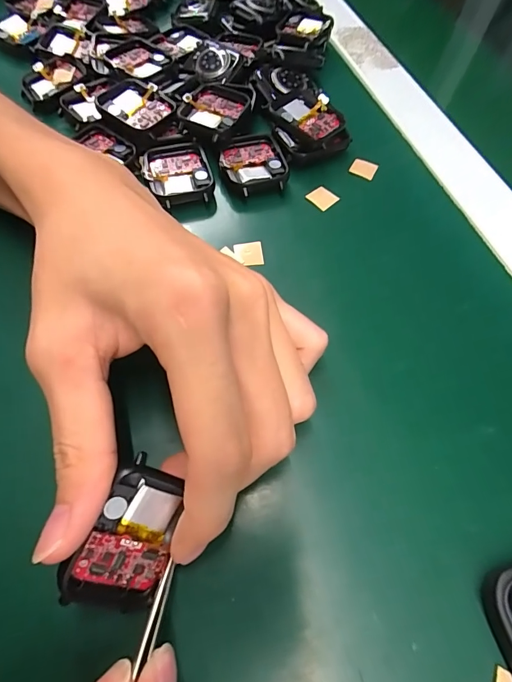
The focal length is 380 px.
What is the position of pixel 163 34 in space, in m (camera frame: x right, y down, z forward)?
(-0.071, -0.236, 0.295)

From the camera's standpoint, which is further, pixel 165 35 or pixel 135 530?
pixel 165 35

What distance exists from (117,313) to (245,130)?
17.1 cm

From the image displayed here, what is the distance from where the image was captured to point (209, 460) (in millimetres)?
107

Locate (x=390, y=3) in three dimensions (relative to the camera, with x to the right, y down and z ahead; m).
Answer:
(0.366, -0.918, 1.041)

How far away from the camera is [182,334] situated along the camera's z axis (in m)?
0.109

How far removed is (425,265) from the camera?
0.210 m

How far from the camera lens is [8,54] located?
0.976ft

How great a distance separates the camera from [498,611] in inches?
5.21

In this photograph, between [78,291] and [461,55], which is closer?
[78,291]

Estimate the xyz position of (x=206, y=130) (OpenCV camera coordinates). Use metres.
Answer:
(-0.030, -0.126, 0.229)

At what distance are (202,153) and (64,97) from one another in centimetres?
10.9

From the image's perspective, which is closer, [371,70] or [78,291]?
[78,291]

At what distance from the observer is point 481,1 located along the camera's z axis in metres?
0.632

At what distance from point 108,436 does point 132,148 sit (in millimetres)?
181

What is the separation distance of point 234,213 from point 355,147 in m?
0.092

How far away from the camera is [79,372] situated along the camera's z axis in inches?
4.95

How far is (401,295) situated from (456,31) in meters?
0.742

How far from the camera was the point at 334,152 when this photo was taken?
0.238 meters

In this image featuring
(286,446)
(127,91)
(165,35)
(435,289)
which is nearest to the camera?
(286,446)

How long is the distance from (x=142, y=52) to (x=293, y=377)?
269 millimetres

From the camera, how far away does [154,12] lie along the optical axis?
31.1cm

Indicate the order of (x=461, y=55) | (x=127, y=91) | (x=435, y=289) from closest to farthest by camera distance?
(x=435, y=289), (x=127, y=91), (x=461, y=55)
